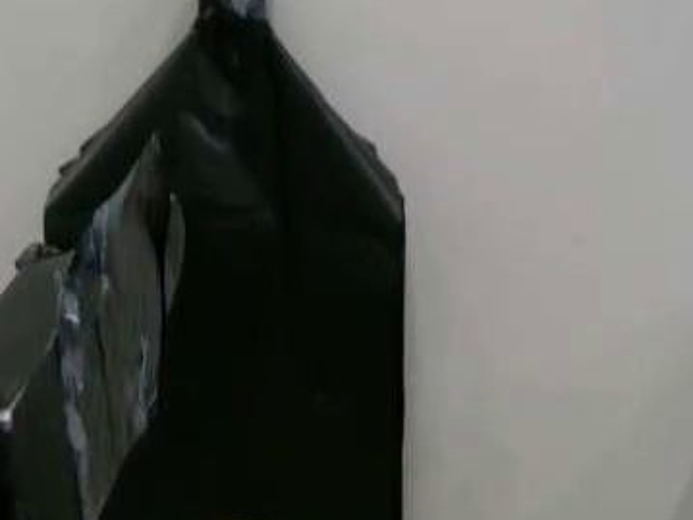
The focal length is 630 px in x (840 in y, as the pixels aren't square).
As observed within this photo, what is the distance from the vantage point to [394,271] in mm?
510

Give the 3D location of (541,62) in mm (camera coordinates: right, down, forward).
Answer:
(166, -126, 521)

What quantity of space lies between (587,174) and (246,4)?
12.20 inches

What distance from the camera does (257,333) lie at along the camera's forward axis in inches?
21.81

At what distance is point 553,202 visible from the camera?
546 mm

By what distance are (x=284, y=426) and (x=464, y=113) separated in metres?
0.260

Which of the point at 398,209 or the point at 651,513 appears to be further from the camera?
the point at 651,513

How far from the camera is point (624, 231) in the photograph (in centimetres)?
54.8

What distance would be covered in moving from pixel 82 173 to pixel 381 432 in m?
0.297

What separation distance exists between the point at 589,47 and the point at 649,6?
0.055 metres

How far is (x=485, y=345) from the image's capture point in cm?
57.8

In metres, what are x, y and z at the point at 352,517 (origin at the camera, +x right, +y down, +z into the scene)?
(0.006, 0.171, 0.573)

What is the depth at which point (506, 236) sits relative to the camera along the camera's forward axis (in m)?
0.555

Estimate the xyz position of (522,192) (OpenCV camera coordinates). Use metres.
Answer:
(0.155, -0.045, 0.546)

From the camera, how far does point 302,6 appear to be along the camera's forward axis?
523 mm

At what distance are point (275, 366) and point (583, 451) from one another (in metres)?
0.298

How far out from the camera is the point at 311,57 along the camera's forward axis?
1.743 feet

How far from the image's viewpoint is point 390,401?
53.9 cm

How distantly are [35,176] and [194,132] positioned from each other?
15.8 centimetres
